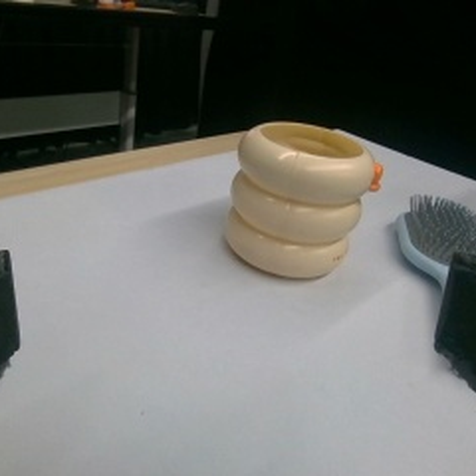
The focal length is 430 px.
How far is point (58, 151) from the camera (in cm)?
212.6
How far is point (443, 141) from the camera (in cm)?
103.9
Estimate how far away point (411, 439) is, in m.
0.228
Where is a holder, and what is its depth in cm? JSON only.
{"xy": [300, 201], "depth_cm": 30.1}
